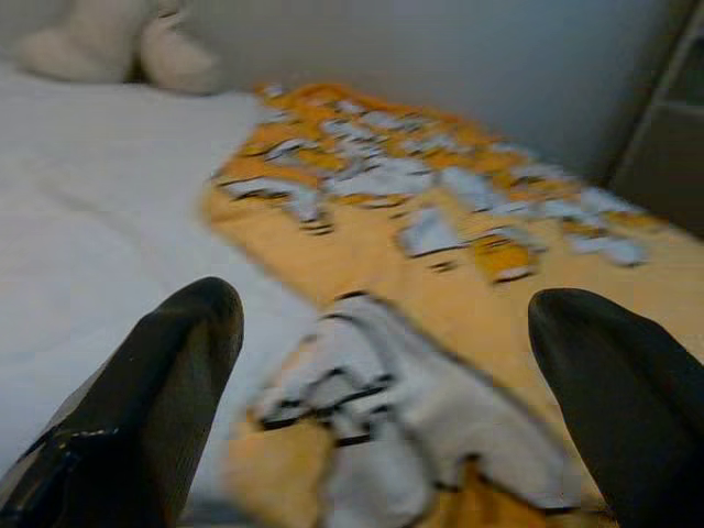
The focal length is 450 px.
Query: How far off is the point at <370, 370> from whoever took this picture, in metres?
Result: Roughly 0.370 metres.
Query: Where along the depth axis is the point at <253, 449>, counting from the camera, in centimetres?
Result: Roughly 32.9 centimetres.
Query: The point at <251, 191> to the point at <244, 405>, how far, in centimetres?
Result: Roughly 36.0 centimetres.
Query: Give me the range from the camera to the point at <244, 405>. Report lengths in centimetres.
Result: Roughly 35.2 centimetres.
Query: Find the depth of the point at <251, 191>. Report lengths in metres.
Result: Roughly 0.636 metres.
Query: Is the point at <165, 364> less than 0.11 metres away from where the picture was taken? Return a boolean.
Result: True
